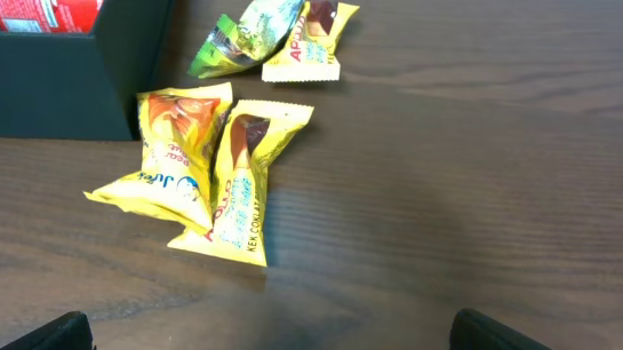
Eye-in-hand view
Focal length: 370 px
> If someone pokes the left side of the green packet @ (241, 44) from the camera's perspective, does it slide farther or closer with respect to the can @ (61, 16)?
farther
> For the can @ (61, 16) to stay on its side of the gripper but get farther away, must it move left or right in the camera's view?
left
